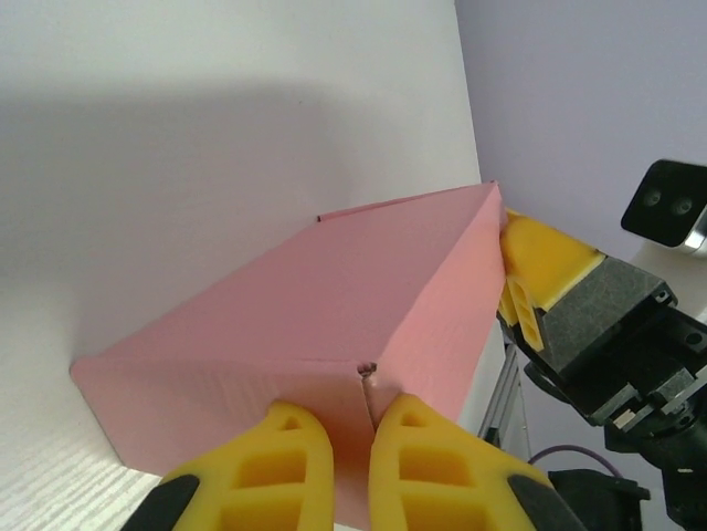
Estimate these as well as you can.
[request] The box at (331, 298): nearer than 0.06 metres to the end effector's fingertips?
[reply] yes
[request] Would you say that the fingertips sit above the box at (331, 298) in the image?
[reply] no
